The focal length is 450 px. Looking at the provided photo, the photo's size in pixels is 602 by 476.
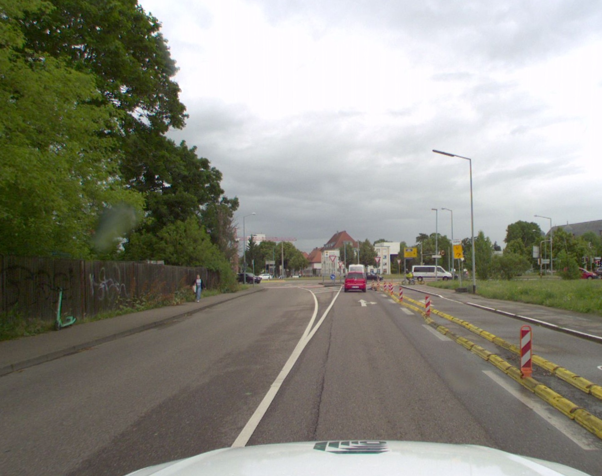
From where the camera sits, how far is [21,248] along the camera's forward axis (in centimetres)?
1271

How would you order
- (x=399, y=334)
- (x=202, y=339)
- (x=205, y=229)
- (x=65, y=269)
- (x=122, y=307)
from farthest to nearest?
(x=205, y=229) → (x=122, y=307) → (x=65, y=269) → (x=202, y=339) → (x=399, y=334)

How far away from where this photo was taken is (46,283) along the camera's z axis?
45.3ft

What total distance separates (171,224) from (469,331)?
36.1 meters

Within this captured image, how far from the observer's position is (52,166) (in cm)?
922

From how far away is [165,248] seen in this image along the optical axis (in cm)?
3717

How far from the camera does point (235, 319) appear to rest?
53.1 feet

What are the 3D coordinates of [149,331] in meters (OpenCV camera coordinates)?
(-4.46, 2.79, 13.60)

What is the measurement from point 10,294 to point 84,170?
384cm

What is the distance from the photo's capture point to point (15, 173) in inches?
328

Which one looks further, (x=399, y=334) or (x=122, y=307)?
(x=122, y=307)

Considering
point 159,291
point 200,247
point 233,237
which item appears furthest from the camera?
point 233,237

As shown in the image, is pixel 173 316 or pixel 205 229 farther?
pixel 205 229

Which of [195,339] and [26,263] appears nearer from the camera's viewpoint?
[195,339]

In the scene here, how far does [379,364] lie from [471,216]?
22.0m

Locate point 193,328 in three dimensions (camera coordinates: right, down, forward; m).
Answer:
(-3.23, 2.75, 13.77)

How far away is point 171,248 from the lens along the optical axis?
37639 mm

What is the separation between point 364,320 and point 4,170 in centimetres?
945

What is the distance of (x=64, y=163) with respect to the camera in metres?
9.21

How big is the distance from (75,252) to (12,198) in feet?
16.2

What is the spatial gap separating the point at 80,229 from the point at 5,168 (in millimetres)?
1644

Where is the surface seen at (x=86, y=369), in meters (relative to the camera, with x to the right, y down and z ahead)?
(-3.64, 2.25, 7.89)

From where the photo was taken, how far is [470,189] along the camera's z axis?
26947 millimetres
